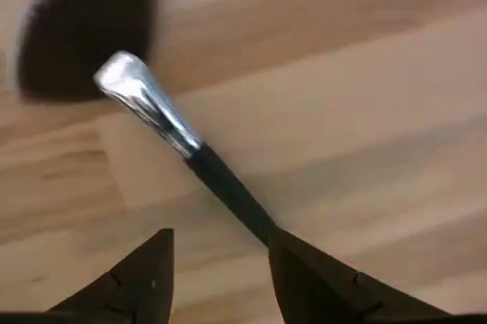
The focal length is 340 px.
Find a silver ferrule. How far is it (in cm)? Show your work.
Location: (124, 79)
Edges: (106, 63), (200, 139)
Span in the image = √((200 − 106)² + (139 − 63)²) = 121 px
Physical span ≈ 4.9 cm
Depth = focal length × physical span ÷ span in the image = 340 × 4.9 ÷ 121 = 13.8 cm
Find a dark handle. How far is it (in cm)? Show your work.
Location: (206, 163)
Edges: (225, 204), (244, 187)
Span in the image = √((244 − 225)² + (204 − 187)²) = 25 px
Physical span ≈ 1.1 cm
Depth = focal length × physical span ÷ span in the image = 340 × 1.1 ÷ 25 = 15.0 cm
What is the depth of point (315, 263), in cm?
7.9
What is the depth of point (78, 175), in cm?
14.9
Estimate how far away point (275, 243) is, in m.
0.10
